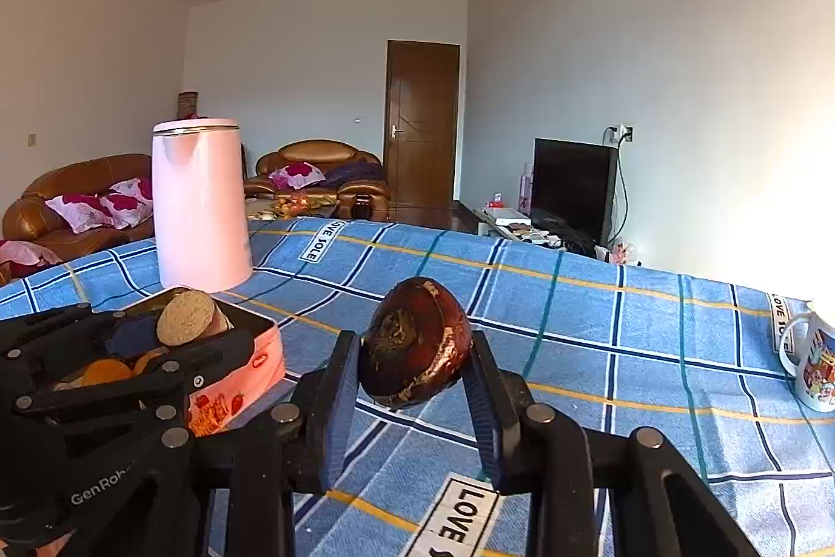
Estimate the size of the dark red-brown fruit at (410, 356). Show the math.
Real size ≈ 4.0 cm
Endpoints: (389, 406), (442, 286)
Apparent size = √((442 − 389)² + (406 − 286)²) = 131 px
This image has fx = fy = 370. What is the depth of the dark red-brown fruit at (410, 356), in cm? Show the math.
Distance from the camera = focal length × real size ÷ apparent size = 370 × 4.0 ÷ 131 = 11.3 cm
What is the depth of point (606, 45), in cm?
152.7
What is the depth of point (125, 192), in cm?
222.7
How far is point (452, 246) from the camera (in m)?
0.462
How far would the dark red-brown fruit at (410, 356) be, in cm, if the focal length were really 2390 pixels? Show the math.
Distance from the camera = focal length × real size ÷ apparent size = 2390 × 4.0 ÷ 131 = 73.0 cm
